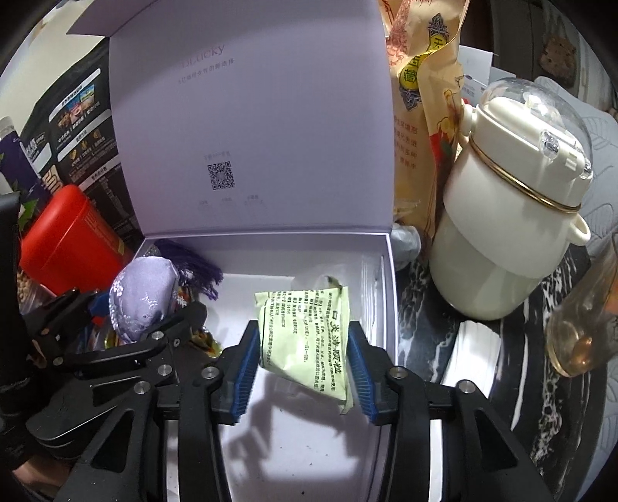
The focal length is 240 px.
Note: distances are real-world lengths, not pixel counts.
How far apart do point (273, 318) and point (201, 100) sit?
14.3 centimetres

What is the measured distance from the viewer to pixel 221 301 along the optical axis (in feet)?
0.663

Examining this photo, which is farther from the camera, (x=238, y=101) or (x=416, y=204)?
(x=416, y=204)

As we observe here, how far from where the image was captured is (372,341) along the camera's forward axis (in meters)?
0.158

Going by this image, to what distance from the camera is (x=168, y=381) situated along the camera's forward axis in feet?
0.250

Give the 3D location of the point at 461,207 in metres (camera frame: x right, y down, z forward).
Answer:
(0.088, -0.031, 0.109)

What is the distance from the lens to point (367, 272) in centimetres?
17.3

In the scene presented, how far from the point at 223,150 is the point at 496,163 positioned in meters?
0.158

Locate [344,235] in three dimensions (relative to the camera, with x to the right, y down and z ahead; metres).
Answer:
(0.026, -0.018, 0.153)

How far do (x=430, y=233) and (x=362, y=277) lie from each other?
0.062 metres

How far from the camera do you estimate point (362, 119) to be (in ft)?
0.362

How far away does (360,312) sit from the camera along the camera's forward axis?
0.174 m

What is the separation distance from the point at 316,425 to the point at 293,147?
0.579 ft

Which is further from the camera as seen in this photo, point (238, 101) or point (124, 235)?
point (124, 235)

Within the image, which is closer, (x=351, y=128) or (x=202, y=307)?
(x=351, y=128)

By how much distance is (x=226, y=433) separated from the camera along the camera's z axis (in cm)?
13.4

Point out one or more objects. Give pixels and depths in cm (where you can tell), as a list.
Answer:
- pouch [141,297]: 11.5 cm
- glass cup [583,324]
- pale green printed sachet [307,340]: 10.6 cm
- cream lidded jar [513,216]

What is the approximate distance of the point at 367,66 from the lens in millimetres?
92
